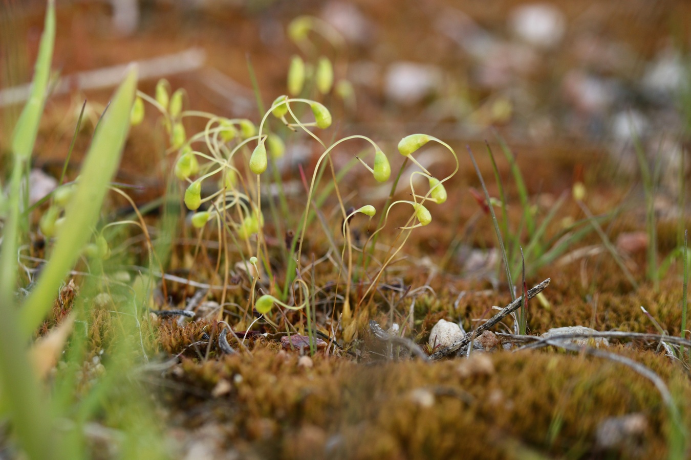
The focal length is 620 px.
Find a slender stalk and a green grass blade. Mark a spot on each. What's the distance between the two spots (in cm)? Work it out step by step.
Slender stalk: pixel (496, 225), depth ≈ 5.1 cm
Green grass blade: pixel (84, 202), depth ≈ 3.9 cm
Difference across the image ≈ 2.9 cm
Depth difference = 5.1 − 3.9 = 1.2 cm
Distance = √(difference across the image² + depth difference²) = √(2.9² + 1.2²) = 3.1 cm
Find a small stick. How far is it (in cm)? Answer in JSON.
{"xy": [635, 369], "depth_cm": 4.3}
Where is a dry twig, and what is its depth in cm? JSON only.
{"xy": [489, 322], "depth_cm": 5.0}
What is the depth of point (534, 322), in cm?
5.6
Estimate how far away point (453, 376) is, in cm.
4.2
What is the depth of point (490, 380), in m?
0.042
